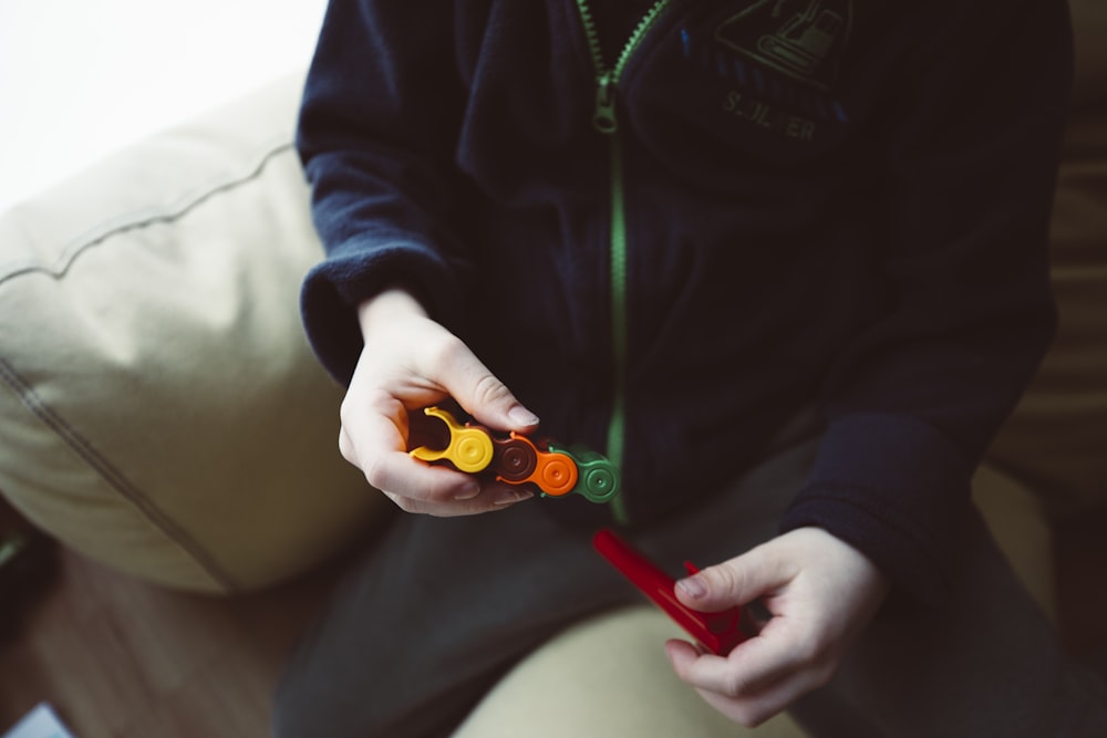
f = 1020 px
A string stretched from the orange plastic toy piece at (x=547, y=470) to the yellow plastic toy piece at (x=459, y=445) would measure 4 cm.
Judging by eye, the orange plastic toy piece at (x=547, y=470) is 48 cm from the camera.
Between the point at (x=128, y=338) and the yellow plastic toy piece at (x=459, y=445), the nearer to the camera turns out to be the yellow plastic toy piece at (x=459, y=445).
The image puts the point at (x=39, y=226) at a depth of 65 cm.
